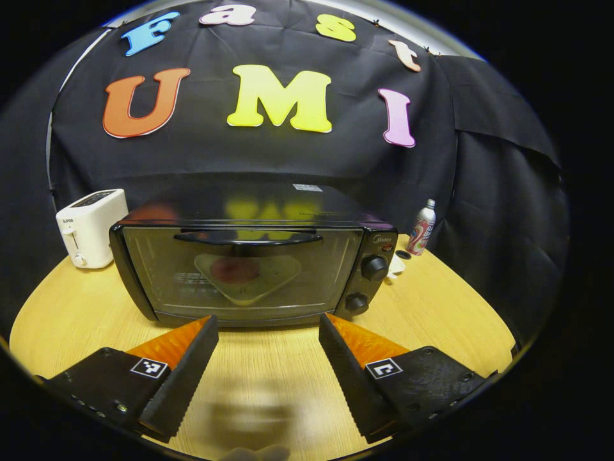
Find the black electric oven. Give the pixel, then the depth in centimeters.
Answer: [250, 256], 18.9 cm
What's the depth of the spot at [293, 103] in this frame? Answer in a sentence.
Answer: From the look of it, the spot at [293, 103] is 53.5 cm from the camera.
